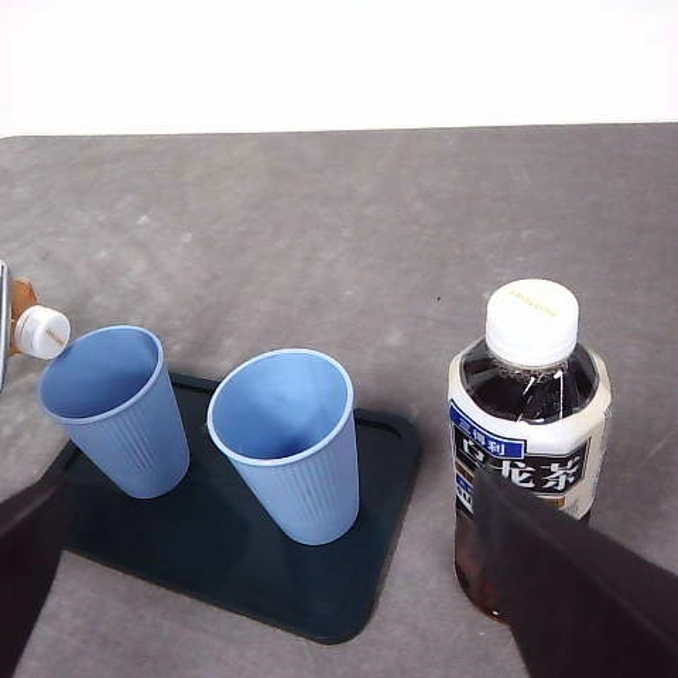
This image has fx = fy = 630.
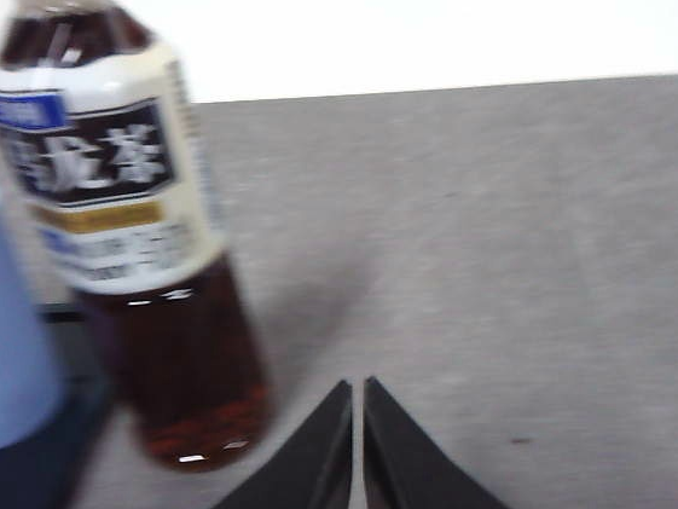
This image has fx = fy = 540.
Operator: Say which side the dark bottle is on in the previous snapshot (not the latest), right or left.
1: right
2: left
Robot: 1: right
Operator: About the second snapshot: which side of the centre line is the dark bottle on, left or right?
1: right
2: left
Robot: 2: left
